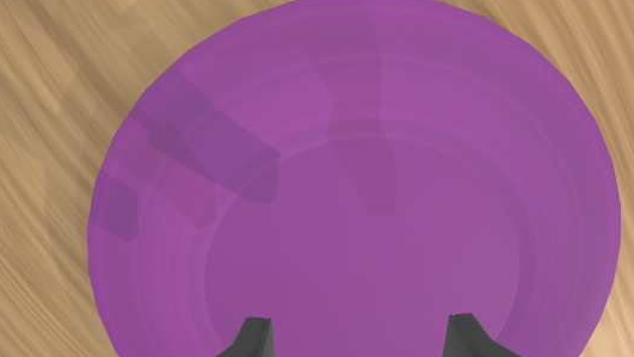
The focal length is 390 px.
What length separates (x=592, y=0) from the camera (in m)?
0.139

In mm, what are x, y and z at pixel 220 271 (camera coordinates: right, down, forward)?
(-44, 42, 171)

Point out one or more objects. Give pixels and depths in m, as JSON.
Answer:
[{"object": "plate", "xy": [354, 201], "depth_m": 0.161}]

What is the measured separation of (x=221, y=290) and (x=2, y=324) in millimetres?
173

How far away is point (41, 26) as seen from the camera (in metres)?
0.146

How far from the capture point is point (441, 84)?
14.2cm

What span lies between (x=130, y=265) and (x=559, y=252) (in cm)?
20.0

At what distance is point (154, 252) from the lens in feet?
0.531

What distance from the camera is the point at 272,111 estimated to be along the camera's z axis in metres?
0.146

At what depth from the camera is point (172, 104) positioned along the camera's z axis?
0.466 feet

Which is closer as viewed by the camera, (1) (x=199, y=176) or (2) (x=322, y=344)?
(1) (x=199, y=176)

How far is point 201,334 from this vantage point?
178 mm

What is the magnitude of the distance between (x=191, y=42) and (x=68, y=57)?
63 millimetres

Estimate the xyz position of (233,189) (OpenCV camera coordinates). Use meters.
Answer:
(-0.034, 0.004, 0.159)

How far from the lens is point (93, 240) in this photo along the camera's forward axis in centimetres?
15.6

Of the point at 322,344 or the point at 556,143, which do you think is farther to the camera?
the point at 322,344

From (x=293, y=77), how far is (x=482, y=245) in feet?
0.364
